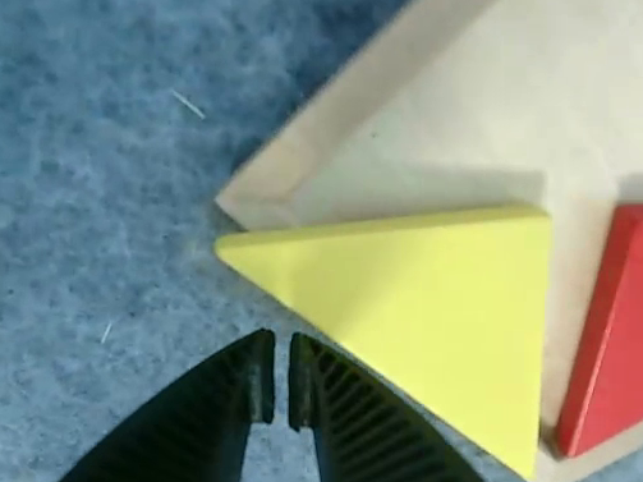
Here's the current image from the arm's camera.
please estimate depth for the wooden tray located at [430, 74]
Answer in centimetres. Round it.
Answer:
11
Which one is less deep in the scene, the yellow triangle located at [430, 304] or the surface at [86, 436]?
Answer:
yellow triangle located at [430, 304]
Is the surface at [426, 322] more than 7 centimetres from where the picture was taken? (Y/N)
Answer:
Y
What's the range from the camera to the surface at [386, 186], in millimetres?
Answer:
123
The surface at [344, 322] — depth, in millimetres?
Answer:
126
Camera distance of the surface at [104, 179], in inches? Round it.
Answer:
5
